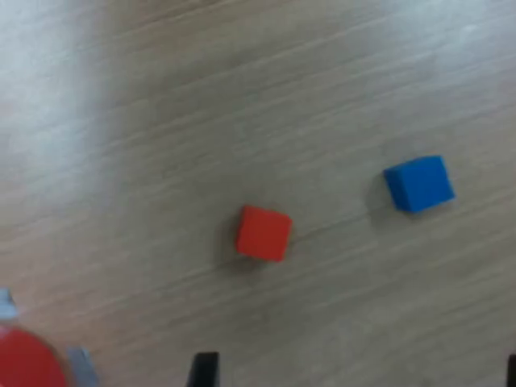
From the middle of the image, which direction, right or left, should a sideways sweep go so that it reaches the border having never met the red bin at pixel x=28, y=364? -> Right
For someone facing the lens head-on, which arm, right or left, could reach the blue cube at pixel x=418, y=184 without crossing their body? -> Left
